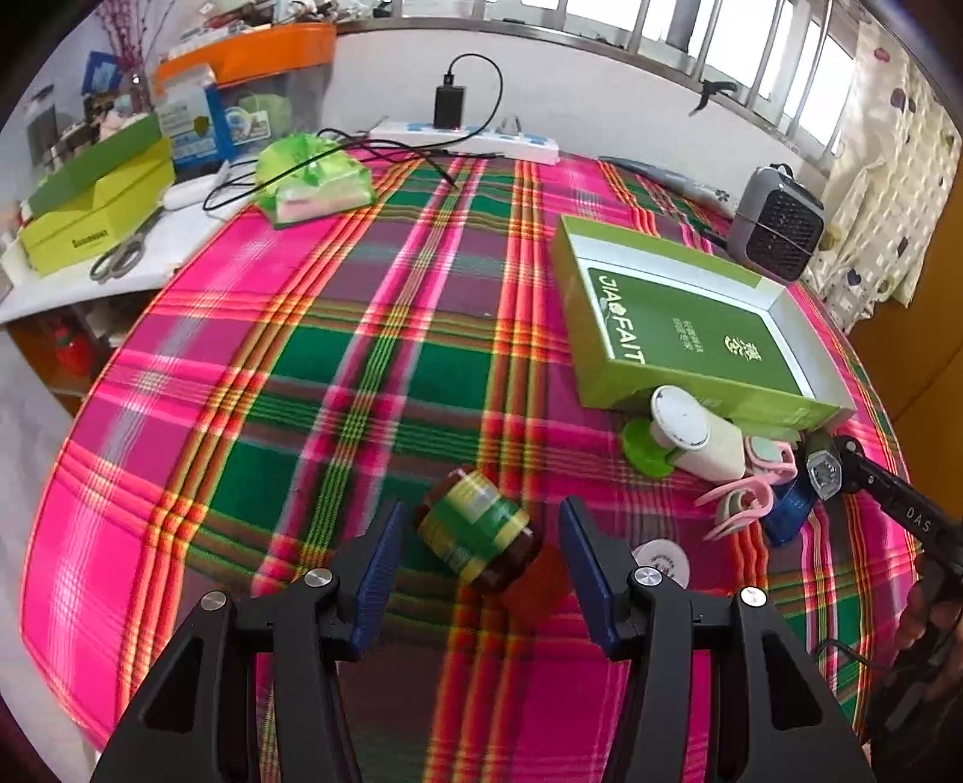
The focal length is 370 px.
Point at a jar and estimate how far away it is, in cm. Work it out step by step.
Pixel: (478, 533)
Edges: (438, 491), (522, 574)
Apparent span = sqrt((522 - 438)^2 + (574 - 491)^2) = 118 px
Physical span ≈ 4.0 cm
Depth = focal length * physical span / apparent span = 370 * 4.0 / 118 = 12.5 cm
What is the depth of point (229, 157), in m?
0.367
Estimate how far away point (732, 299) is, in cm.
27.1
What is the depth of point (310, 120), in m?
0.442
